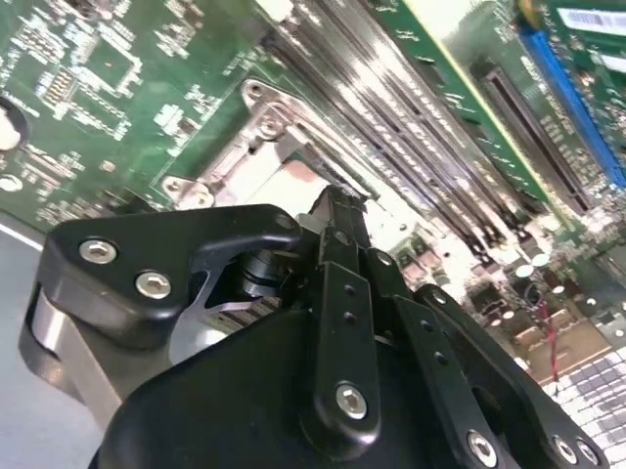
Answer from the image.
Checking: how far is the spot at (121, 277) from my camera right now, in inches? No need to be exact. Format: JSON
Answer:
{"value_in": 3}
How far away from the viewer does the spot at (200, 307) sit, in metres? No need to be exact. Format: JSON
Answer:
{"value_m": 0.10}
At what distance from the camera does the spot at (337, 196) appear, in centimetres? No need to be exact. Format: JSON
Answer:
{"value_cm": 15}
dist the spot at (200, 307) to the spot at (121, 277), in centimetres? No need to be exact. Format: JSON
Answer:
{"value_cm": 3}
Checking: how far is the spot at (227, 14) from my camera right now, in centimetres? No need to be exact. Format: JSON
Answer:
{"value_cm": 14}
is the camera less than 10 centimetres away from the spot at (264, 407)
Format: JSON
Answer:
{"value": true}
